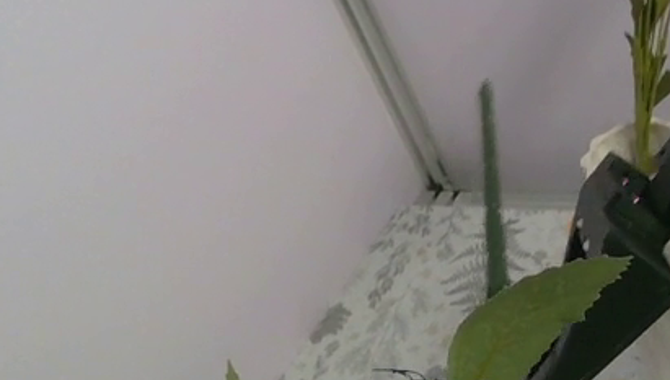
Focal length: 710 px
- Looking at this photo, what's the depth of the surface at (215, 186), in cm? Reply in plain English.
- I'd estimate 71.9 cm.
- Camera-to-surface at (66, 53) range, in cm? Reply in plain English.
- I'd estimate 60.4 cm.
- Estimate the distance between the camera and the surface at (647, 95). Report lengths in cm. Reply in plain English.
- Depth: 42.9 cm.
- Work out how far the surface at (116, 281) is from the camera's viewpoint. Report lengths in cm. Reply in plain English.
- It's about 64.6 cm away.
- What's the z-distance of the surface at (444, 85) from the camera, in cm? Reply in plain English.
- Approximately 86.2 cm.
- depth of the surface at (222, 318)
Report lengths in cm. Reply in plain English.
- About 73.0 cm from the camera.
